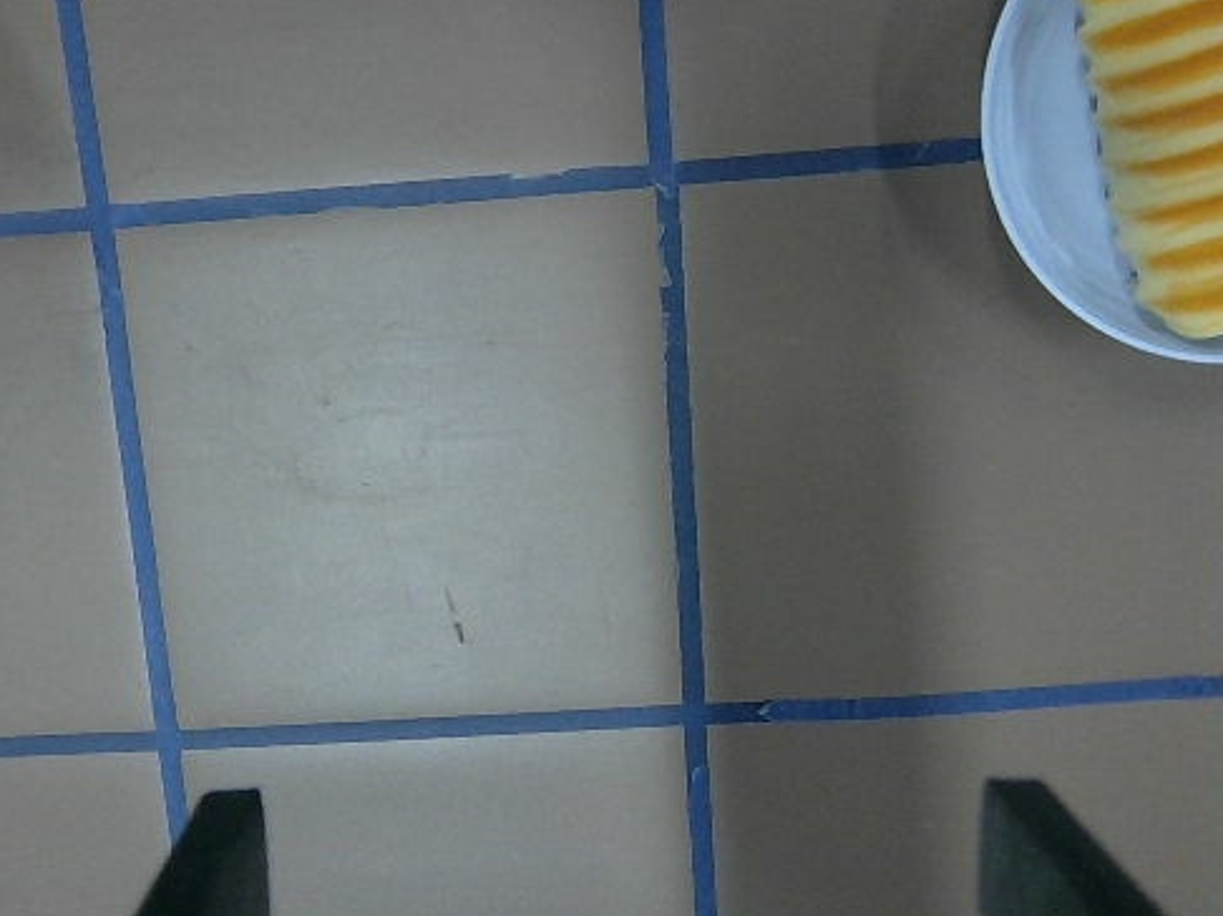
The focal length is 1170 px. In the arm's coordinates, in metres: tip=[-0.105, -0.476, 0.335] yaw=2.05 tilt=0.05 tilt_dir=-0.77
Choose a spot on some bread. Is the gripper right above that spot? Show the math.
Bread: pixel (1201, 132)
Spot straight below the gripper: (595, 421)
Gap right in the image ≈ 0.224 m
Gap up in the image ≈ 0.111 m
Image right, in the arm's axes = (cos(yaw), sin(yaw)) = (cos(2.05), sin(2.05)) = (-0.461, 0.887)
Image up, in the arm's axes = (-sin(yaw), cos(yaw)) = (-0.887, -0.461)
Move = gap right × image right + gap up × image up = 0.224 × (-0.461, 0.887) + 0.111 × (-0.887, -0.461) = (-0.202, 0.148) m
Goal = tip + move = (-0.105, -0.476) + (-0.202, 0.148) = (-0.307, -0.328) m
Length of the move = √((-0.202)² + 0.148²) = 0.250 m
Lined up (within 0.02 m)? 0.250 ≥ 0.02, so no
